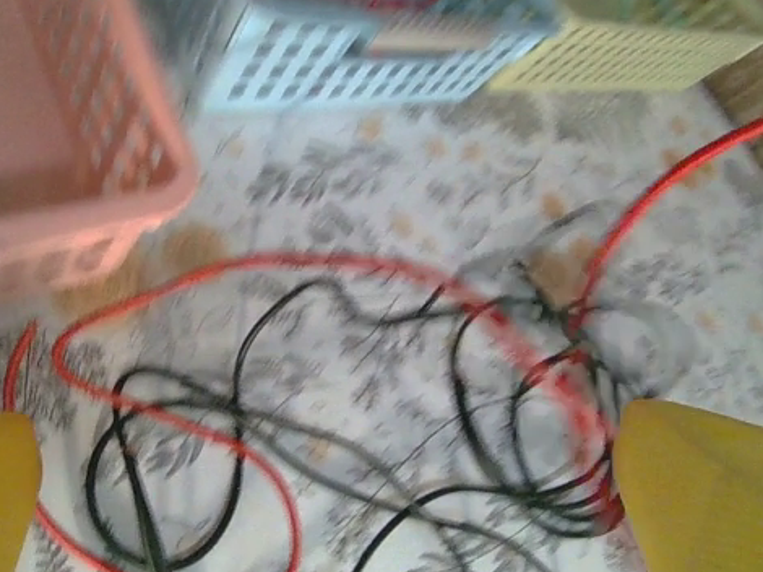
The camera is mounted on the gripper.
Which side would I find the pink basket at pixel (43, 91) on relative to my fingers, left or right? left
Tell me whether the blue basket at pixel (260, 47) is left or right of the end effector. left
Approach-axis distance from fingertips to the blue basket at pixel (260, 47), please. approximately 21.1 centimeters
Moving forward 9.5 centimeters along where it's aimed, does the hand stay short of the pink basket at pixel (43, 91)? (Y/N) Y
